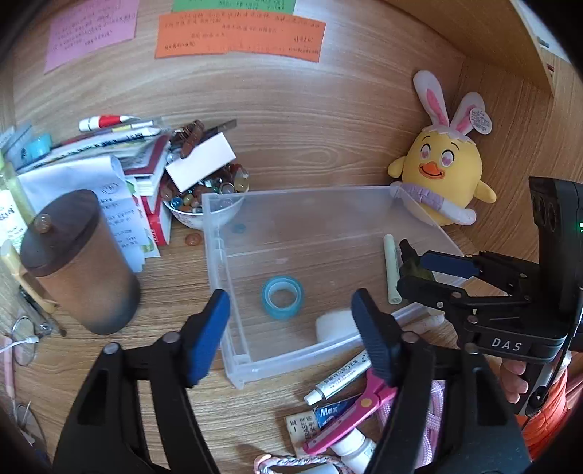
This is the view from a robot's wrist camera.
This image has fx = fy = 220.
### In centimeters, what is the displacement from the camera's optical center to the pale green tube? Use the axes x right, y down, z forward.
(12.7, 1.5, 27.1)

### Where is the yellow plush chick located with respect to the camera? Answer as x, y, z in centimeters, with axes x right, y down, z forward.
(23.7, -11.1, 28.3)

### how far is the blue tape roll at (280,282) from the camera along each axis (x right, y down, z forward)? give three numbers in centimeters.
(-1.1, 4.5, 21.3)

